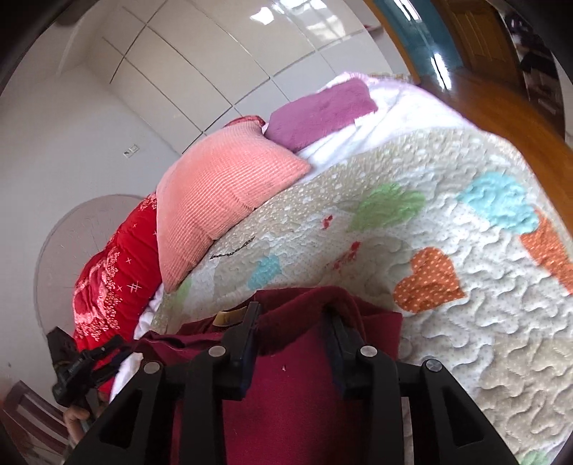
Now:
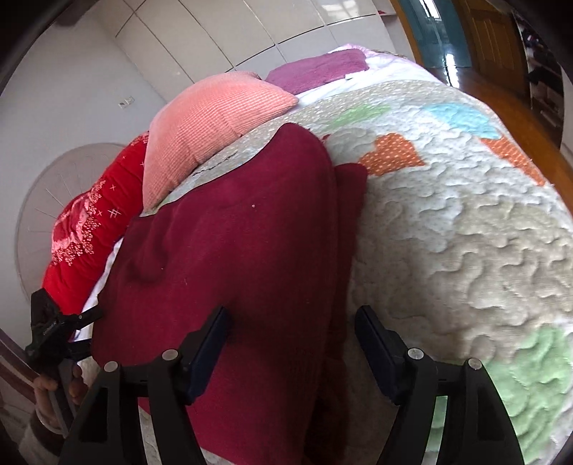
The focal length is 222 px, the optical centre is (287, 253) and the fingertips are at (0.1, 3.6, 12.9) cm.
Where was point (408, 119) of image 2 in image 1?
[446, 222]
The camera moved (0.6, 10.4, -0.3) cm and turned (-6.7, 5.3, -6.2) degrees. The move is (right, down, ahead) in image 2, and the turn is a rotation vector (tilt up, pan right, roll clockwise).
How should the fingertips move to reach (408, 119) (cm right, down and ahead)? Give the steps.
In image 1: (446, 222)
Lens distortion: too large to triangulate
Depth by eye ≈ 17.4 cm
Right of the camera ≈ 12.6 cm
Down from the camera ≈ -13.9 cm
Offset = (right, down, depth) − fingertips = (12.6, -13.9, 17.4) − (0.1, 3.6, 12.9) = (12.5, -17.5, 4.5) cm
Is that point where the fingertips would close? no
